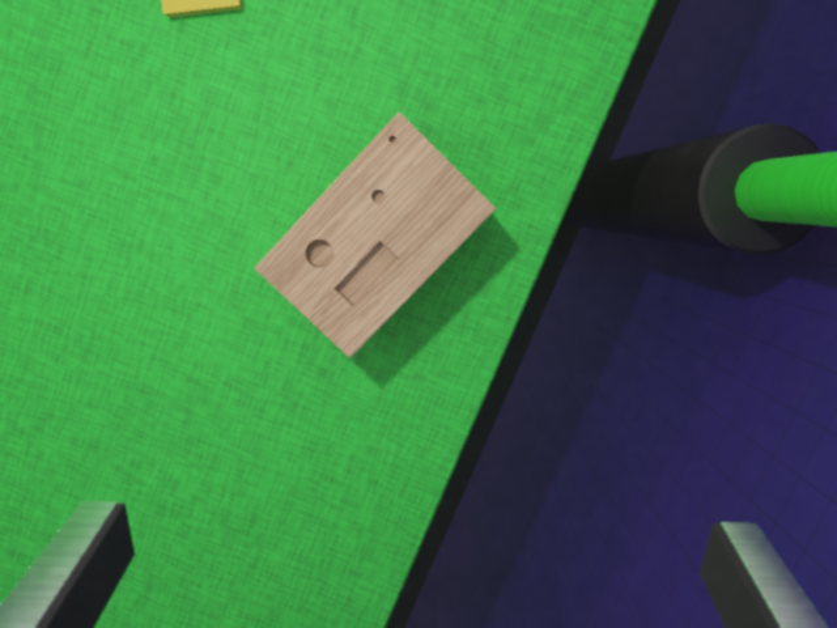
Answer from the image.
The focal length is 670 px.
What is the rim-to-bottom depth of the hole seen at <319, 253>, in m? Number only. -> 0.009
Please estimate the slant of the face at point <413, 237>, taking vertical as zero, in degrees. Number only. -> 90
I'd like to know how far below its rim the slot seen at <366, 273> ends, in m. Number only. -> 0.008
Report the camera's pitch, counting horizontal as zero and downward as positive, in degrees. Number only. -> 80
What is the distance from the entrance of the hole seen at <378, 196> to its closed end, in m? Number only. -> 0.006
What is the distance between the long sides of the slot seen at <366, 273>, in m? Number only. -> 0.017
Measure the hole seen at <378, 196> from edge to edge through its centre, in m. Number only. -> 0.009
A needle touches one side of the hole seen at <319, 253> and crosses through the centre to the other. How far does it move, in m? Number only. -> 0.019
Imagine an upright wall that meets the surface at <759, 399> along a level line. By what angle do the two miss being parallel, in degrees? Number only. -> 0
